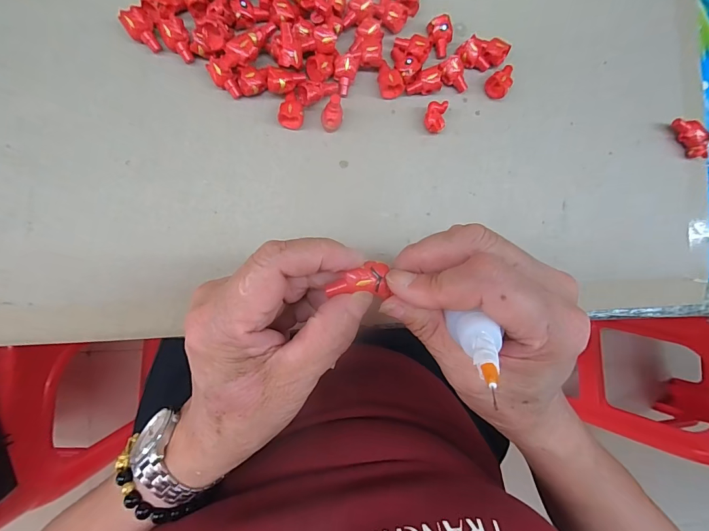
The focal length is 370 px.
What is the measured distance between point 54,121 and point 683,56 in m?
0.464

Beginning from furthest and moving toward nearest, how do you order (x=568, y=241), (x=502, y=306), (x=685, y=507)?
(x=685, y=507) → (x=568, y=241) → (x=502, y=306)

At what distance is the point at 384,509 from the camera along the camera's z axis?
0.614 ft

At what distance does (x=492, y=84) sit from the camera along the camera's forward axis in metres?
0.266

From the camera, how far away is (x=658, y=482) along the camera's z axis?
1.107m

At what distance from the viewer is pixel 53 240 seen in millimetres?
231

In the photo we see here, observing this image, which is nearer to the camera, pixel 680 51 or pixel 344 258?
pixel 344 258

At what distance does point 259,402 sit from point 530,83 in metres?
0.285

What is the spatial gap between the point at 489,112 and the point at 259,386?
244 millimetres

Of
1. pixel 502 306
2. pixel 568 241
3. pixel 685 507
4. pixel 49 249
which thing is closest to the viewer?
pixel 502 306

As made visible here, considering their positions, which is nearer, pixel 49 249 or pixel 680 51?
pixel 49 249

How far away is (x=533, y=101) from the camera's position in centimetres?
27.8

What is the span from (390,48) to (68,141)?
221 millimetres

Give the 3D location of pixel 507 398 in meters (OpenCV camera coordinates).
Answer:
(0.069, 0.060, 0.167)

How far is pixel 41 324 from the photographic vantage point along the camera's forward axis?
234 mm

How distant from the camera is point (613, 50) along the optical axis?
289 millimetres

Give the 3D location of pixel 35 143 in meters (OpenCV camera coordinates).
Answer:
(-0.198, -0.076, 0.229)

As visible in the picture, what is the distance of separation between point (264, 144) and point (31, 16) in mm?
158

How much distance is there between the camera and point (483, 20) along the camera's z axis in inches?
10.85

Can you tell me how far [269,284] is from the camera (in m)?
0.154

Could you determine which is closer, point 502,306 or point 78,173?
point 502,306

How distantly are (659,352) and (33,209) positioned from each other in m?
1.420

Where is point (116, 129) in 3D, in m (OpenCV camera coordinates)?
(-0.153, -0.088, 0.238)
